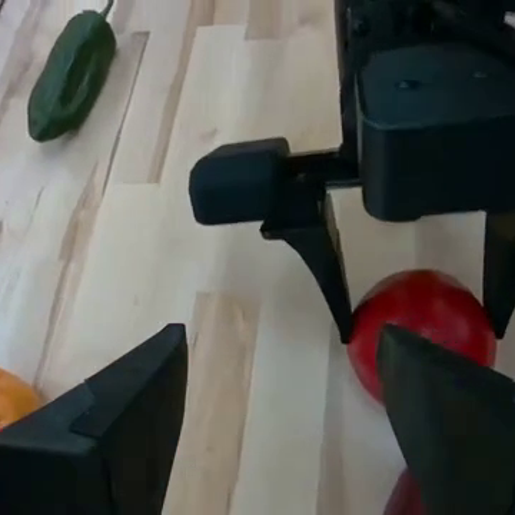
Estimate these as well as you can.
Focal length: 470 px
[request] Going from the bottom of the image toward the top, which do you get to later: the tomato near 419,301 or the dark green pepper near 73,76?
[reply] the dark green pepper
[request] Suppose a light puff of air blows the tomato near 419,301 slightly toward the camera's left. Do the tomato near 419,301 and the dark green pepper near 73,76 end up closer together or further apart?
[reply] closer together
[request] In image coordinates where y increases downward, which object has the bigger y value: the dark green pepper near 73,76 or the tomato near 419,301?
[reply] the tomato
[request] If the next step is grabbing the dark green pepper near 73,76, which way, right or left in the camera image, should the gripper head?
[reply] left
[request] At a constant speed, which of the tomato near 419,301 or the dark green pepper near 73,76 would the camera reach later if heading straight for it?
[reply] the dark green pepper
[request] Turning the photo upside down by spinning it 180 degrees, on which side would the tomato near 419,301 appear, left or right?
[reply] left
